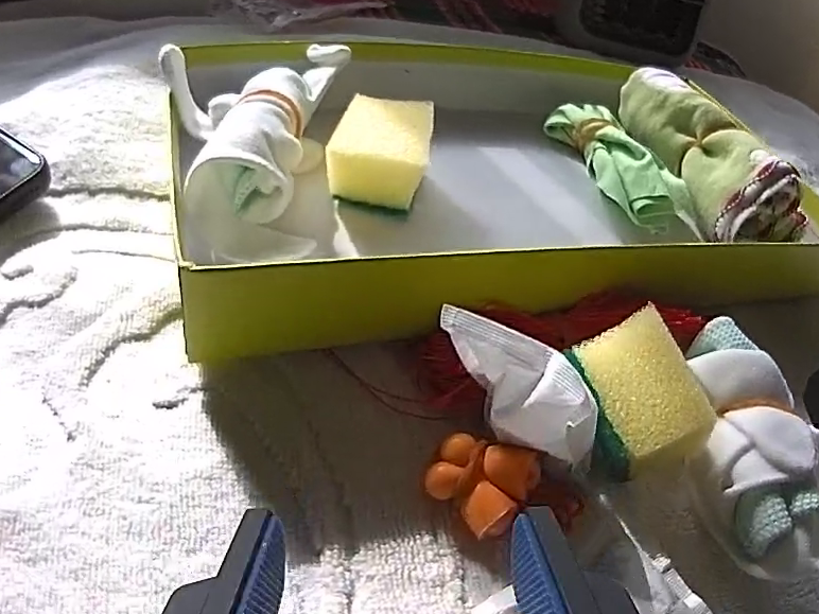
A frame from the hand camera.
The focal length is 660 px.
[request] If this photo were printed on clear film and viewed from the front, would the yellow sponge be on the left or right of the white sock roll?
[reply] Right.
[request] Would tapping the tied green cloth at x=620, y=162 from the right move it closer to the middle of the image?
[reply] Yes.
[request] For the longest reach from an image edge to the white cloth at x=759, y=446, should the arm enter from the left or right edge?
[reply] Left.
[request] If the white sock roll rolls and bumps the yellow sponge, does the yellow sponge get pushed left or right as the camera sees it?
[reply] Right.
